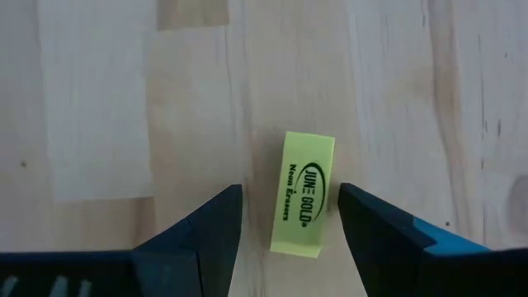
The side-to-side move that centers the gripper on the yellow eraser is 2 mm to the right.
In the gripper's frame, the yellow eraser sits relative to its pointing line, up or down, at 6 mm up.
